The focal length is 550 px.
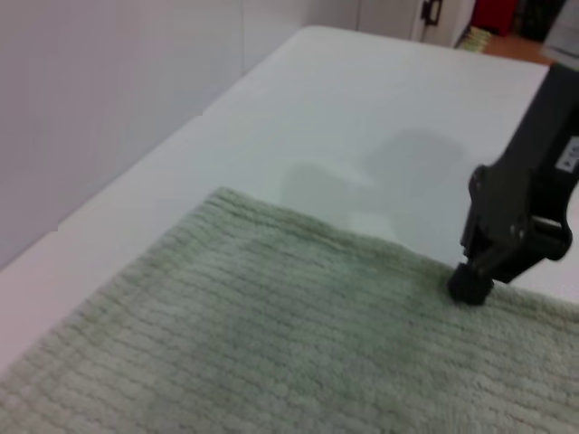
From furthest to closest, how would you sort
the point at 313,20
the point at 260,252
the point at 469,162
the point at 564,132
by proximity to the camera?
1. the point at 313,20
2. the point at 469,162
3. the point at 260,252
4. the point at 564,132

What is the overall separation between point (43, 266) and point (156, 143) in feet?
0.497

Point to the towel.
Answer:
[271,343]

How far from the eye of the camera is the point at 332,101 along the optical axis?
53.1 cm

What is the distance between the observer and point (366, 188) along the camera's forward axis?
1.398 ft

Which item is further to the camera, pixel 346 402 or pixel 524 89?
pixel 524 89

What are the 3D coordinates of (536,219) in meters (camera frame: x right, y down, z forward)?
(0.129, 0.000, 0.283)

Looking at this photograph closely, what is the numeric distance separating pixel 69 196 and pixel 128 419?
18.2 centimetres

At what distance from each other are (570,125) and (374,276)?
0.453ft

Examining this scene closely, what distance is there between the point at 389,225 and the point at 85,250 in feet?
0.686

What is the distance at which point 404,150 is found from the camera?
469 mm

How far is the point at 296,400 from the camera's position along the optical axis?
27.9 cm

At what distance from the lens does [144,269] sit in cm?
34.1

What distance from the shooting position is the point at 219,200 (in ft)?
1.293

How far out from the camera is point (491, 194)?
31.4cm

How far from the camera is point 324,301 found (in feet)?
1.080

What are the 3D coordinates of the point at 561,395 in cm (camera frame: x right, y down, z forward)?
(14.2, 9.0, 28.3)

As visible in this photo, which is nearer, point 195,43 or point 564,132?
point 564,132
